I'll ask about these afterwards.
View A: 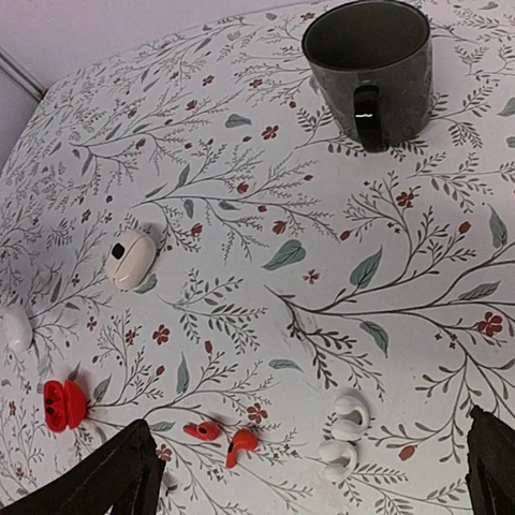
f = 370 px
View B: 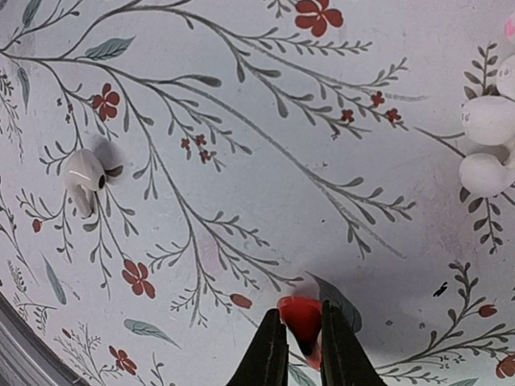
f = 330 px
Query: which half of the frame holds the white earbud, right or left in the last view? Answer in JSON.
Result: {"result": "left"}
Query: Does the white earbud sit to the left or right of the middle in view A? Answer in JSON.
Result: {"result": "right"}
